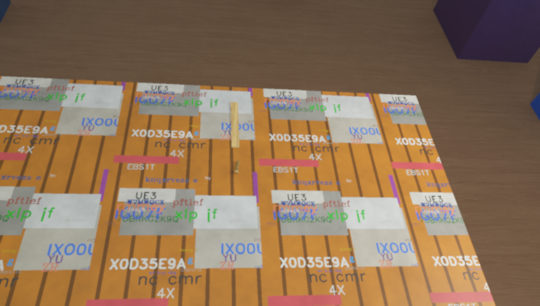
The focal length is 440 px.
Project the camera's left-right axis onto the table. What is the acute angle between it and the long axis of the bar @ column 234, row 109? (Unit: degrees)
86
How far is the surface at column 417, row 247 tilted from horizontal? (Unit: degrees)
0
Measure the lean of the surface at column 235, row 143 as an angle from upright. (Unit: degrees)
89
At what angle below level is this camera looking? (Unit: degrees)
51
